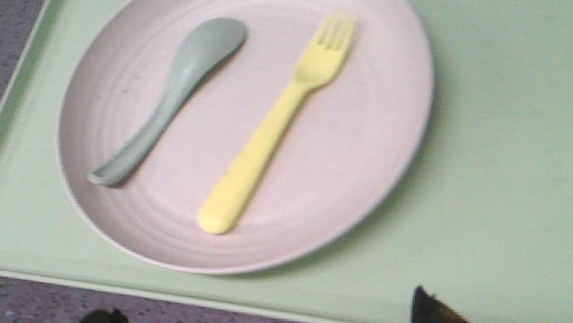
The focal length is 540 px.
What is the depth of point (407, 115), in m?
0.293
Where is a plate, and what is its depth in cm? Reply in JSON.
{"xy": [351, 142], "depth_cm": 31.4}
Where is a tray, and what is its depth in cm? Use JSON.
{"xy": [496, 219], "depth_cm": 27.4}
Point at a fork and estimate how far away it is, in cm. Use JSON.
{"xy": [321, 60], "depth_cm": 34.3}
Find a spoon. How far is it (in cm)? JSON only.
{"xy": [216, 38], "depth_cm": 36.1}
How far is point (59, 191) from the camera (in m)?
0.359
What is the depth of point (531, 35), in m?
0.317
